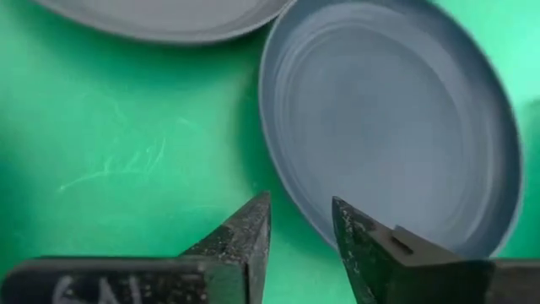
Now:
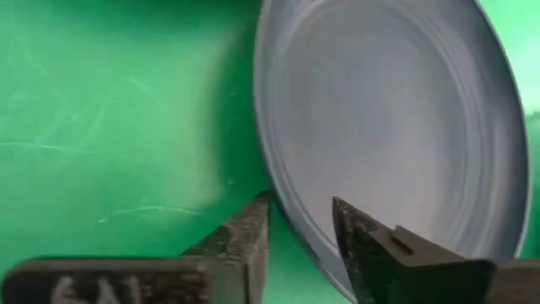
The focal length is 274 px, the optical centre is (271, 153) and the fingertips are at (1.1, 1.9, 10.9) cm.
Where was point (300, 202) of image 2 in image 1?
[312, 201]
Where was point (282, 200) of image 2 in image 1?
[293, 200]
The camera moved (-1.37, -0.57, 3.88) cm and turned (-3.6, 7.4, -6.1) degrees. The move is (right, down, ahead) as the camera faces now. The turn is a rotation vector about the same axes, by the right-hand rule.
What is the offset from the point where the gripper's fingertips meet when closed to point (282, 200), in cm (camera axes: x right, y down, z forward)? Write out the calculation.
Same point in image 1: (293, 200)
Lens distortion: small
Corrected for the turn = (293, 200) rotated by (3.6, -7.4, 6.1) degrees = (253, 183)
Parallax in x = 253 - 282 = -29 px
Pixels from centre = 253 - 271 = -18 px
Depth = (focal length × move right - pixels from centre × move ahead) / parallax = (274 × (-1.37) - (-18) × 3.88) / (-29) = (-375.38 - (-69.84)) / (-29) = -305.54 / (-29) = 10.5 cm
Right of the camera = (x - centre x) × depth / focal length = (282 - 271) × 10.5 / 274 = 0.4 cm
Down from the camera = (y - centre y) × depth / focal length = (200 - 153) × 10.5 / 274 = 1.8 cm
Offset = (right, down, depth) - fingertips = (0.4, 1.8, 10.5) - (1.1, 1.9, 10.9) = (-0.7, -0.1, -0.4) cm
Is that point where the fingertips would close? yes
